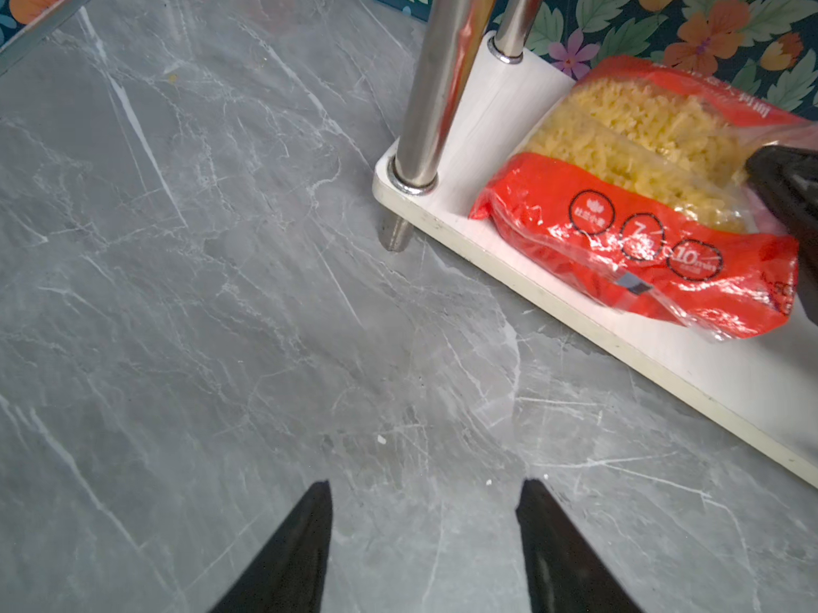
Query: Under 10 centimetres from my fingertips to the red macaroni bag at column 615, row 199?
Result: nope
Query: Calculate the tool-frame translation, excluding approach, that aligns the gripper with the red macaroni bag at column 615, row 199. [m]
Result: right 0.096 / up 0.049
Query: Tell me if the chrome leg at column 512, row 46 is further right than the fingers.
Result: yep
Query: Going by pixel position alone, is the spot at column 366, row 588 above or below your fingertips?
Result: below
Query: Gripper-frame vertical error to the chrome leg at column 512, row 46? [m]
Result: up 0.128
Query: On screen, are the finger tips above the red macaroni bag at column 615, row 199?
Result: nope
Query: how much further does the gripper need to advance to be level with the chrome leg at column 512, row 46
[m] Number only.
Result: 0.268
